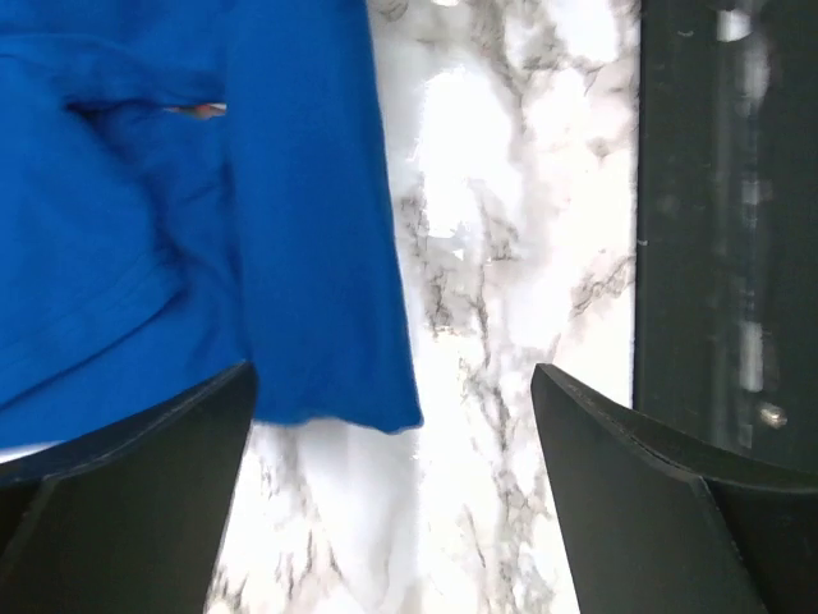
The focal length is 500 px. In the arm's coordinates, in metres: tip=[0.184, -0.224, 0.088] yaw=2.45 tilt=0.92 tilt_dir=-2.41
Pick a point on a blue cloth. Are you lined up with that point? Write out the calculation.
Blue cloth: pixel (177, 246)
Going straight down, the gripper lands at: (388, 374)
Error right in the image ≈ -0.079 m
Error up in the image ≈ 0.047 m
Image right, in the arm's axes = (cos(yaw), sin(yaw)) = (cos(2.45), sin(2.45)) = (-0.770, 0.638)
Image up, in the arm's axes = (-sin(yaw), cos(yaw)) = (-0.638, -0.770)
Move = error right × image right + error up × image up = -0.079 × (-0.770, 0.638) + 0.047 × (-0.638, -0.770) = (0.031, -0.087) m
Target = tip + move = (0.184, -0.224) + (0.031, -0.087) = (0.215, -0.311) m
Distance to move = √(0.031² + (-0.087)²) = 0.092 m
Lined up (within 0.02 m)? 0.092 ≥ 0.02, so no
